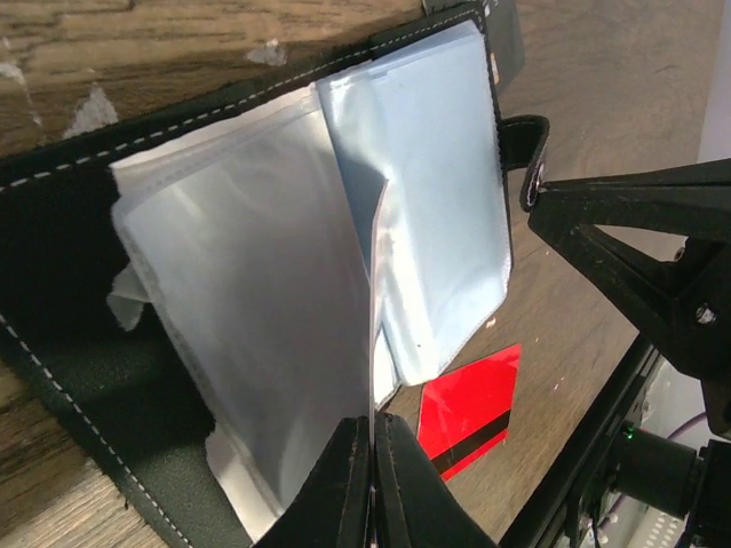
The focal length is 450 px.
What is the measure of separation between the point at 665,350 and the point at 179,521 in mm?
156

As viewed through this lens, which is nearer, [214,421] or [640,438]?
[214,421]

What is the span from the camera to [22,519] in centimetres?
8.0

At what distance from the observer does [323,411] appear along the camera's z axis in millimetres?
118

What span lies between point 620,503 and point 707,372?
0.424 m

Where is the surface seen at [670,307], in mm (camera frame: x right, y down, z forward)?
(107, 12, 155)

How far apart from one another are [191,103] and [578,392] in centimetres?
33.4

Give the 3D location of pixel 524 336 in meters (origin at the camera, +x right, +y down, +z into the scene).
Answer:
(0.083, 0.033, 0.234)

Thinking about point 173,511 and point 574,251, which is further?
point 574,251

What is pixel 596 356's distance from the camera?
0.349 meters

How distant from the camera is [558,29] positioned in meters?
0.198

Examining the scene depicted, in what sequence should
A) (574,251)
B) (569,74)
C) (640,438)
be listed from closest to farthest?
(574,251) < (569,74) < (640,438)

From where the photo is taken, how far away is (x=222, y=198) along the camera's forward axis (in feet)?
0.292

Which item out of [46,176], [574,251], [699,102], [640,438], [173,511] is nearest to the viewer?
[46,176]

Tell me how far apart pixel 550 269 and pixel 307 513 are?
0.717ft

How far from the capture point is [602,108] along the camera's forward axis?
0.256 metres

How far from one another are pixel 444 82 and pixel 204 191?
0.075m

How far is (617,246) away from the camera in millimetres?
163

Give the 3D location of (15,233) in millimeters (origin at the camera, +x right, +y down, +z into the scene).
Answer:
(-53, -6, 68)

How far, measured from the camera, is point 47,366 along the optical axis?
75mm

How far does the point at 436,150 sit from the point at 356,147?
1.15 inches

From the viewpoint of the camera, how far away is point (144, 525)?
0.320 feet
